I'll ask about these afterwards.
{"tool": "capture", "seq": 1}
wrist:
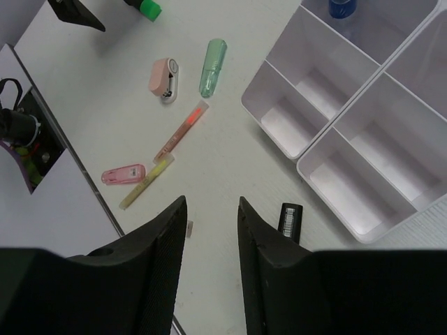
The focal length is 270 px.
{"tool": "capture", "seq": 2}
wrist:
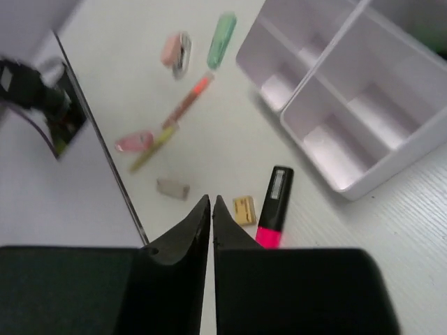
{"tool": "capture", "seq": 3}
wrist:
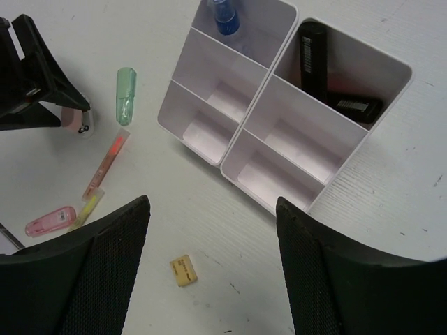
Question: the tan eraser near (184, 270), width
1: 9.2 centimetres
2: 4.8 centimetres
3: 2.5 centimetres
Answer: 3: 2.5 centimetres

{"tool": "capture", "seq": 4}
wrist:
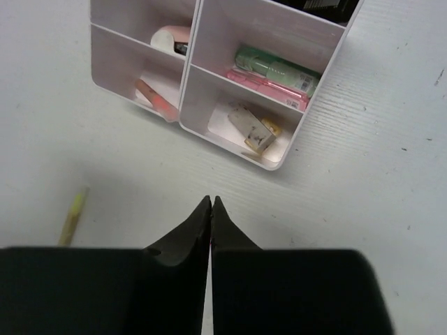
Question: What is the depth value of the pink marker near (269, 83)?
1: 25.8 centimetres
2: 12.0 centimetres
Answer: 1: 25.8 centimetres

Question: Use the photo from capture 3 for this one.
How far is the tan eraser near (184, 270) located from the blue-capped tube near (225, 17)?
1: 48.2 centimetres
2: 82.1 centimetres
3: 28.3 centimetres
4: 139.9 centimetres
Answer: 3: 28.3 centimetres

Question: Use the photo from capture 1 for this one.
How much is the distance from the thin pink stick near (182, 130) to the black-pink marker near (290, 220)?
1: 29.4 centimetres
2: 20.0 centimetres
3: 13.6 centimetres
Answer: 2: 20.0 centimetres

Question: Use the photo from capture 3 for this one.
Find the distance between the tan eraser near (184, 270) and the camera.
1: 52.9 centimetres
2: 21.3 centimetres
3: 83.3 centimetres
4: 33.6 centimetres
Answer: 4: 33.6 centimetres

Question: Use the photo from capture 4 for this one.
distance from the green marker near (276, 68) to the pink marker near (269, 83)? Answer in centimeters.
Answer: 1.9 centimetres

